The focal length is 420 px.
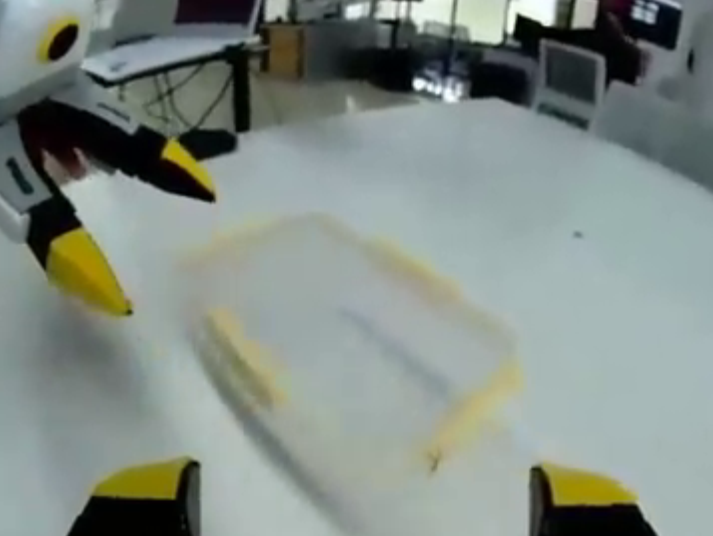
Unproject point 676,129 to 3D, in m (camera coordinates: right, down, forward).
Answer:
(0.759, -0.339, 0.757)

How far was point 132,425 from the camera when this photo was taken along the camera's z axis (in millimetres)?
211

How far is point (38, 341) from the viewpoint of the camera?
25.4cm

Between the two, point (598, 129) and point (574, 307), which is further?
point (598, 129)

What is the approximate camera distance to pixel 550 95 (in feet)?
6.907

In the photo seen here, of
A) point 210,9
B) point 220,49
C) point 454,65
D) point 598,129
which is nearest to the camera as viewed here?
point 220,49

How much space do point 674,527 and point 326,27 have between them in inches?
208.29

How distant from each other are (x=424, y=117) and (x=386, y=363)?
65.7 centimetres

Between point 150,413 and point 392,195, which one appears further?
point 392,195

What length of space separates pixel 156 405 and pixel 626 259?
46.0 cm

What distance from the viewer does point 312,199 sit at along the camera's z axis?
45.4cm

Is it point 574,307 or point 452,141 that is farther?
point 452,141

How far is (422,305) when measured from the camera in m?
0.316

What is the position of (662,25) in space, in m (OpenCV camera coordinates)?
(2.233, -1.813, 2.113)

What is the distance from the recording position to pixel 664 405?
23.4cm

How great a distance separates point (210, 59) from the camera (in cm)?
57.1

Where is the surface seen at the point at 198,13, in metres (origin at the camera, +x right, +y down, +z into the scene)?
(-0.307, -0.501, 0.678)

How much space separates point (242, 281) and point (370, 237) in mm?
128

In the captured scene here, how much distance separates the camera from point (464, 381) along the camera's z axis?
10.09 inches

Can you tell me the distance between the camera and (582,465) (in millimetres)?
202

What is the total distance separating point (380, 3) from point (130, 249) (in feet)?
18.567

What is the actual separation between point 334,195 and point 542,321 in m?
0.261

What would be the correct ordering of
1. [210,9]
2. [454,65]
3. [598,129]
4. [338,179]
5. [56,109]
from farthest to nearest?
[454,65]
[598,129]
[210,9]
[338,179]
[56,109]
